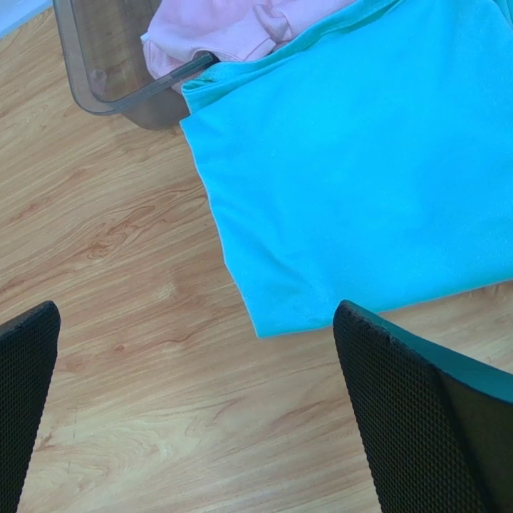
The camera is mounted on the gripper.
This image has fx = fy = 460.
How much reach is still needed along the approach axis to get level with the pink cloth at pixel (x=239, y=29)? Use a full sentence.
Measured along the approach axis, the fingertips are short of the pink cloth at pixel (x=239, y=29) by 11.6 in.
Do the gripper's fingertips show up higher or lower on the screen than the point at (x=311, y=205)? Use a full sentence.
The gripper's fingertips are lower in the image.
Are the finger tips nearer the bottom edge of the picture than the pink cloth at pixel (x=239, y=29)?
Yes.
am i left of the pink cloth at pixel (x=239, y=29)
Yes
